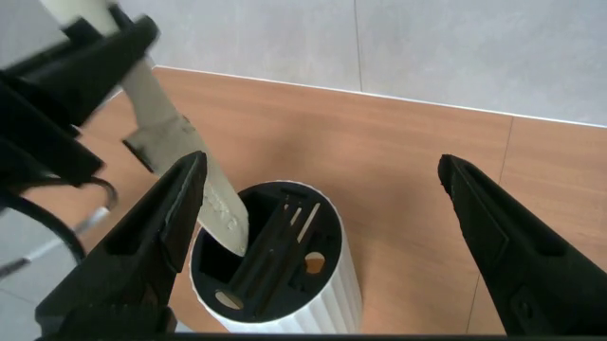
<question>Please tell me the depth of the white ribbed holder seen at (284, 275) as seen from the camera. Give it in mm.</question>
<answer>264 mm</answer>
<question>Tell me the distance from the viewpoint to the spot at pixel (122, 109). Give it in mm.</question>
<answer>985 mm</answer>
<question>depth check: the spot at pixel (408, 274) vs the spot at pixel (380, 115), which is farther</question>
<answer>The spot at pixel (380, 115)</answer>
